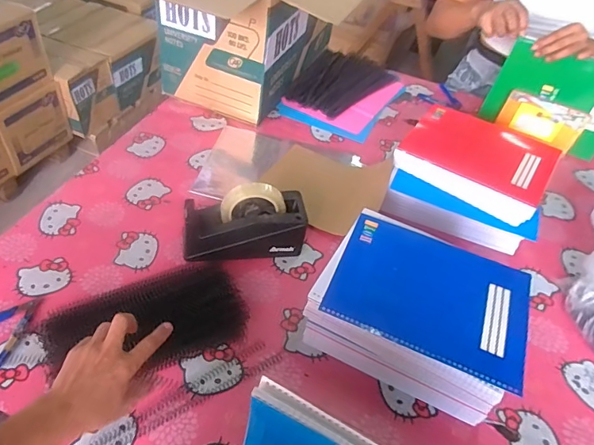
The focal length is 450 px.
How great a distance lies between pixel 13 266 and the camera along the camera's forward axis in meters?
0.69

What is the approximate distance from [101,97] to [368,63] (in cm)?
156.2

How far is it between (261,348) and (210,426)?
0.13 metres

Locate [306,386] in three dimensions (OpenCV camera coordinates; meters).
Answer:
(0.009, 0.231, 0.633)

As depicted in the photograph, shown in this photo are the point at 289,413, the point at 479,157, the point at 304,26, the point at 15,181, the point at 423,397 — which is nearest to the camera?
the point at 289,413

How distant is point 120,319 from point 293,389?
0.874 feet

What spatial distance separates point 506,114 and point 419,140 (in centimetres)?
31.6

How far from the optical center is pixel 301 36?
1.08 metres

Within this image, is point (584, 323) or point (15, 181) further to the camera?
point (15, 181)

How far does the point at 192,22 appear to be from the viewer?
3.064 ft

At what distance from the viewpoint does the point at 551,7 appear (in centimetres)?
115.4

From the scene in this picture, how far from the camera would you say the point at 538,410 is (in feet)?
2.21

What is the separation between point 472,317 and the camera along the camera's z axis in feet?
2.05

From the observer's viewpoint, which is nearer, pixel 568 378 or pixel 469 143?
pixel 568 378

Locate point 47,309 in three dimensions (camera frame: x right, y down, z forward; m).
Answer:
(-0.382, 0.134, 0.634)

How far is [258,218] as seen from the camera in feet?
2.35

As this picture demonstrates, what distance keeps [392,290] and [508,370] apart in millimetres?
163

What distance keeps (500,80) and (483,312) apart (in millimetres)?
662

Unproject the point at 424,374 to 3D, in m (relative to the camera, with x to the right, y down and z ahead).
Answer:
(0.158, 0.196, 0.599)

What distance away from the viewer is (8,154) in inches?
73.81

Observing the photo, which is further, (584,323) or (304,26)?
(304,26)

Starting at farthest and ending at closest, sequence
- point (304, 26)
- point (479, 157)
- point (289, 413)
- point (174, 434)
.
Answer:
point (304, 26)
point (479, 157)
point (174, 434)
point (289, 413)

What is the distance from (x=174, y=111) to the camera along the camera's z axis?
3.437ft
